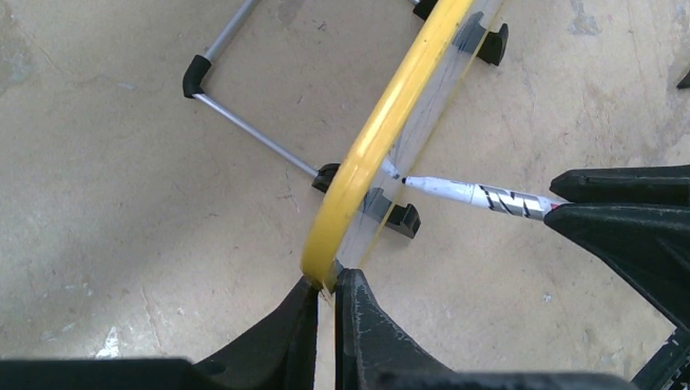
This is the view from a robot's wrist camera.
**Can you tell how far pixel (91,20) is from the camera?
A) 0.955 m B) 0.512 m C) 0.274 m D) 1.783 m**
C) 0.274 m

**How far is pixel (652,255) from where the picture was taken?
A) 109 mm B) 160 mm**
B) 160 mm

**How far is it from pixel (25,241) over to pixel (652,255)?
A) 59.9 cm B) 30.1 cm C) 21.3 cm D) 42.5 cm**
B) 30.1 cm

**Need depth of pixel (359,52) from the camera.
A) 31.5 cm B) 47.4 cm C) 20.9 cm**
A) 31.5 cm

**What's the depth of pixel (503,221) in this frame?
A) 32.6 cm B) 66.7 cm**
A) 32.6 cm

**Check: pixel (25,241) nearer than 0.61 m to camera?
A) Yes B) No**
A) Yes

